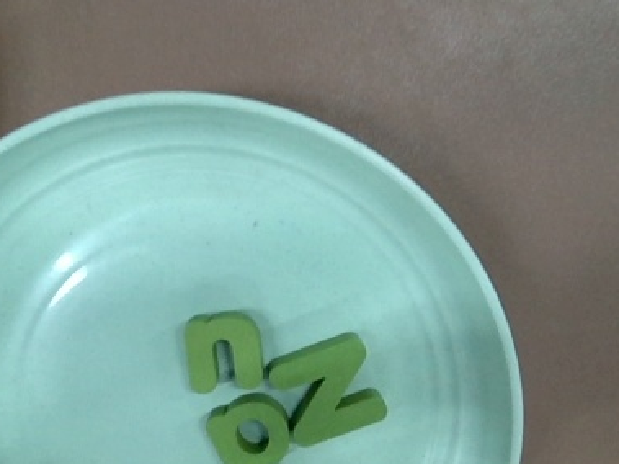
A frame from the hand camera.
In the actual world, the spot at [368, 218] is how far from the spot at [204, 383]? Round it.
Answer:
~7 cm.
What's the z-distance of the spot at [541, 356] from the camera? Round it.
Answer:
~21 cm.
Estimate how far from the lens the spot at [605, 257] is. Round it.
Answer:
~21 cm.
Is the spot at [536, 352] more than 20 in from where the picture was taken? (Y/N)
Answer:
N.
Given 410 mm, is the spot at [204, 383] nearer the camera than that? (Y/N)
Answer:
Y.
